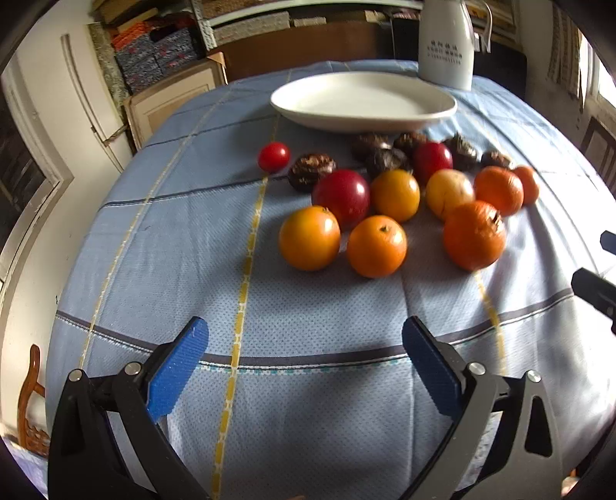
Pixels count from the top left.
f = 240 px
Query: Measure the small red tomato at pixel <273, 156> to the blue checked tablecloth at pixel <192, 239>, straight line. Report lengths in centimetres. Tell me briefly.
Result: It's about 10.6 cm.
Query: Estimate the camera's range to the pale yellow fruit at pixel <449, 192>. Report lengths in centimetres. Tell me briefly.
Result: It's about 14.3 cm away.
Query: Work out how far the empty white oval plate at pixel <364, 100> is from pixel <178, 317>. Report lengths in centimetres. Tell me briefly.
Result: 36.2 cm or so.
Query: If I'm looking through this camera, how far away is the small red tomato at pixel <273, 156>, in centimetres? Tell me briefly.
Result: Depth: 20.9 cm.
